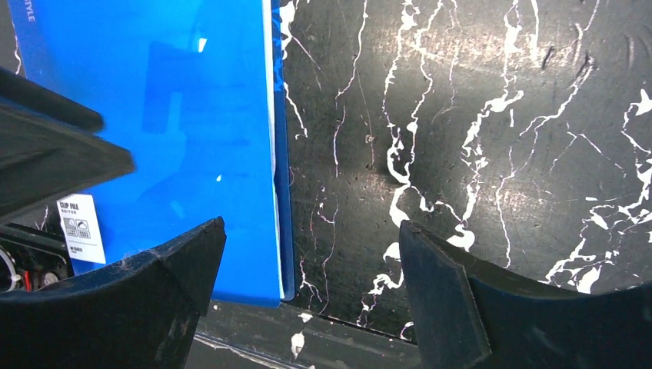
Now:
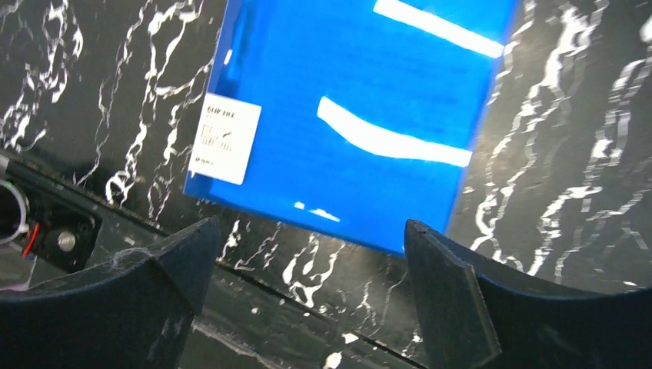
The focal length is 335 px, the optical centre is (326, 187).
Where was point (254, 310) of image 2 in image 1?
[215, 307]
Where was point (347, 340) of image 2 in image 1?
[304, 320]
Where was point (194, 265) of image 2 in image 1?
on the gripper
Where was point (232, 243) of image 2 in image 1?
hidden
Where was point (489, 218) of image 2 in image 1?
[401, 166]
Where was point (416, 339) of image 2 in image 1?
[366, 308]
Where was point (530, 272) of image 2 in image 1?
[464, 214]
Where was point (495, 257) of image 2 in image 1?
[420, 206]
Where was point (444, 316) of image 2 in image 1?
on the gripper
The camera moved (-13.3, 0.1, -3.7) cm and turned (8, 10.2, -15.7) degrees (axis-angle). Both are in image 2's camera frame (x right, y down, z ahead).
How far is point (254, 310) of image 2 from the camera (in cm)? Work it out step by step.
In image 1: (215, 307)
Lens distortion: small
Corrected for the turn = (215, 307) rotated by (-8, -10.2, 15.7) degrees = (94, 327)
Disparity in x = 94 − 254 = -160 px
Pixels from centre = 94 − 326 = -232 px
Depth = (focal length × move right − pixels from centre × move ahead) / disparity = (335 × (-13.3) − (-232) × (-3.7)) / (-160) = (-4455.5 − 858.4) / (-160) = -5313.9 / (-160) = 33.2 cm
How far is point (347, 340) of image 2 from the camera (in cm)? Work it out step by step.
In image 1: (304, 320)
Lens distortion: small
Corrected for the turn = (304, 320) rotated by (-8, -10.2, 15.7) degrees = (193, 363)
Disparity in x = 193 − 347 = -154 px
Pixels from centre = 193 − 326 = -133 px
Depth = (focal length × move right − pixels from centre × move ahead) / disparity = (335 × (-13.3) − (-133) × (-3.7)) / (-154) = (-4455.5 − 492.1) / (-154) = -4947.6 / (-154) = 32.1 cm
